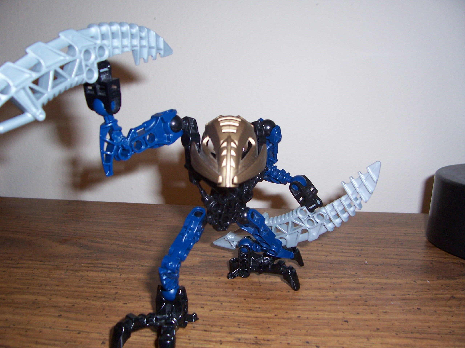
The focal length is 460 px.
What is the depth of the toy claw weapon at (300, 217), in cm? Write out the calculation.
Opposite edges: (213, 244), (380, 167)
Physical span ≈ 11.9 cm
Span in pixels = sqrt((380 - 213)^2 + (244 - 167)^2) = 184 px
Distance from the camera = focal length * physical span / span in pixels = 460 * 11.9 / 184 = 29.8 cm
